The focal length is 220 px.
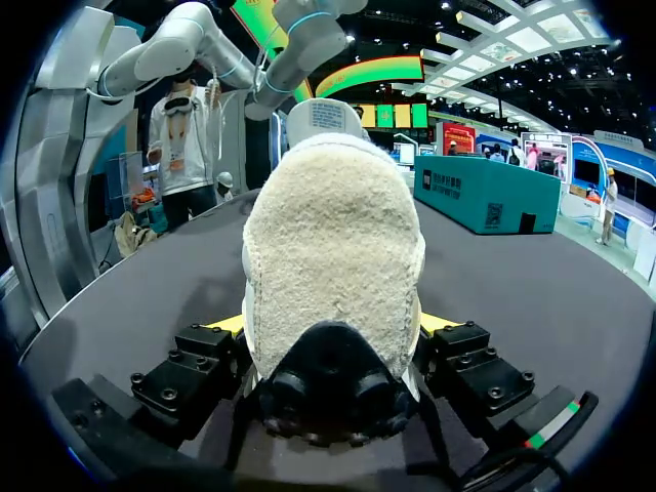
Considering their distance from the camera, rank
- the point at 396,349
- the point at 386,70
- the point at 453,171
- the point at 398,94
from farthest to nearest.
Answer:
the point at 398,94
the point at 386,70
the point at 453,171
the point at 396,349

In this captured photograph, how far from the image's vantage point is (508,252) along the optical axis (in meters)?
0.256

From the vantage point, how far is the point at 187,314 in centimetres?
15.2

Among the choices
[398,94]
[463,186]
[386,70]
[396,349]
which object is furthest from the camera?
[398,94]

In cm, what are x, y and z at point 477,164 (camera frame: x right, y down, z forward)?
(26.4, -13.1, 32.0)

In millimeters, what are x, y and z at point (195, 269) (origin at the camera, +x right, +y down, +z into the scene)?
(-172, 42, 231)

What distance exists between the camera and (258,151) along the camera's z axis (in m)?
4.546

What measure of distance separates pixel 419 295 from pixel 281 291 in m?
0.161

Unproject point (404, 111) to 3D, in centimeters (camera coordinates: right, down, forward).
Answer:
(233.7, -407.7, 600.6)

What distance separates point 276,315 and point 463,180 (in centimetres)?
44.2

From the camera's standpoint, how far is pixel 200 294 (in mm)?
183

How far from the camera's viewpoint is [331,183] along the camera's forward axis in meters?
0.067

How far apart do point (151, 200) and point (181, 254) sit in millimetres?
2421

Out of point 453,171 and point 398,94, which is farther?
point 398,94

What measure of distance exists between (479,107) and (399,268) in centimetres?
983.7

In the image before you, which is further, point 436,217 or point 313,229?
point 436,217

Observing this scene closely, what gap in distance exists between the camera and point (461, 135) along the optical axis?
18.114 feet

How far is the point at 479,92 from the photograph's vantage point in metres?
5.344

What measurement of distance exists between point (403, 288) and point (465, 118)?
9.277 meters

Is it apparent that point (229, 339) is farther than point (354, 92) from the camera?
No

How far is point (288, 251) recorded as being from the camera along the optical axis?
66mm

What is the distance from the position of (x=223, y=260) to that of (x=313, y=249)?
0.235 meters

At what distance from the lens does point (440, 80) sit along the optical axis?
18.173 feet
